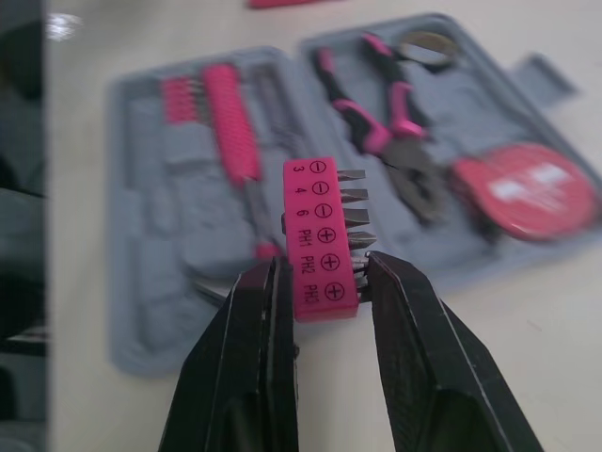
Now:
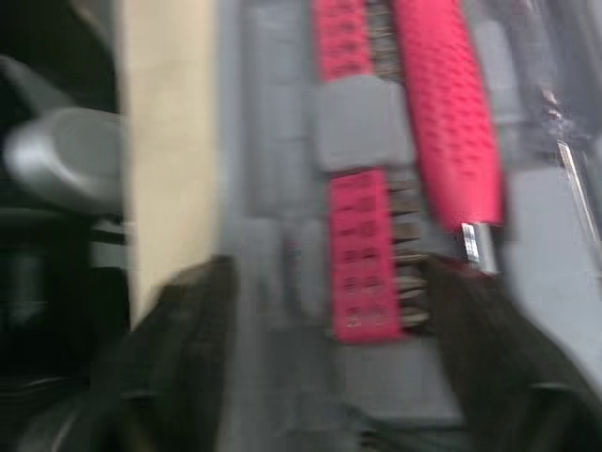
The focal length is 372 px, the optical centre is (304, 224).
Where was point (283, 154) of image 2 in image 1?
[148, 165]
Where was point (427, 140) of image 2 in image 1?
[221, 146]
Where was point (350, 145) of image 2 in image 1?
[183, 152]
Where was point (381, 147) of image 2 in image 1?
[199, 151]
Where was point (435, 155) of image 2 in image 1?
[225, 152]
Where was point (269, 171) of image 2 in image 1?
[140, 173]
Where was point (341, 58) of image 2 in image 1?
[178, 117]
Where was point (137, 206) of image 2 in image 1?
[53, 208]
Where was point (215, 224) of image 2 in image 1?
[107, 208]
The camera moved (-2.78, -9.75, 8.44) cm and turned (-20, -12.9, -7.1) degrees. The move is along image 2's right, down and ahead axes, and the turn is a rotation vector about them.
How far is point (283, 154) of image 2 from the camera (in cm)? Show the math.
Match in image 1: (148, 165)
Lens distortion: small
Without the rotation = (148, 165) rotated by (20, 12.9, 7.1) degrees = (243, 11)
Shift in y = 11 - 154 = -143 px
Pixels from centre = 11 - 224 = -213 px
Depth = (focal length * move down - pixels from centre * move ahead) / shift = (372 * (-9.75) - (-213) * 8.44) / (-143) = (-3627 - (-1797.72)) / (-143) = -1829.28 / (-143) = 12.8 cm
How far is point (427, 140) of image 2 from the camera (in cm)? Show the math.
Match in image 1: (221, 146)
Lens distortion: small
Without the rotation = (221, 146) rotated by (20, 12.9, 7.1) degrees = (321, -9)
Shift in y = -9 - 140 = -149 px
Pixels from centre = -9 - 224 = -233 px
Depth = (focal length * move down - pixels from centre * move ahead) / shift = (372 * (-9.75) - (-233) * 8.44) / (-149) = (-3627 - (-1966.52)) / (-149) = -1660.48 / (-149) = 11.1 cm
